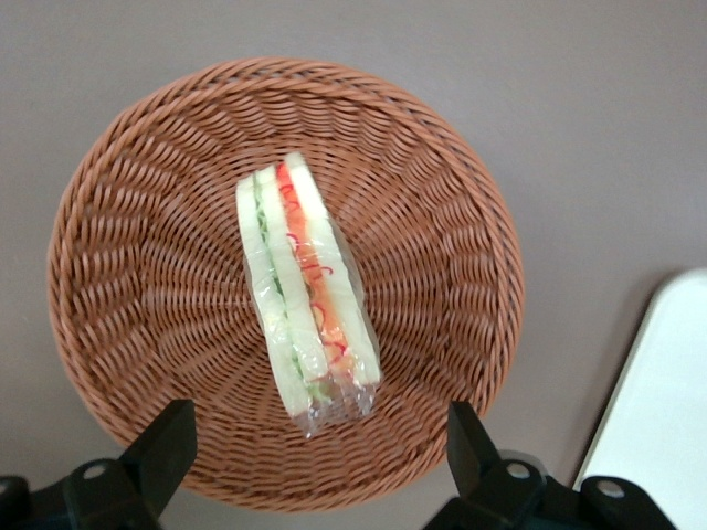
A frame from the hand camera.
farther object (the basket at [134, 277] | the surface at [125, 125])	the basket at [134, 277]
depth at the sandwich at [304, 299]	21.4 cm
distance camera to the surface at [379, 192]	29.1 cm
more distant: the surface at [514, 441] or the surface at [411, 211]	the surface at [514, 441]
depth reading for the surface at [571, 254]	32.0 cm
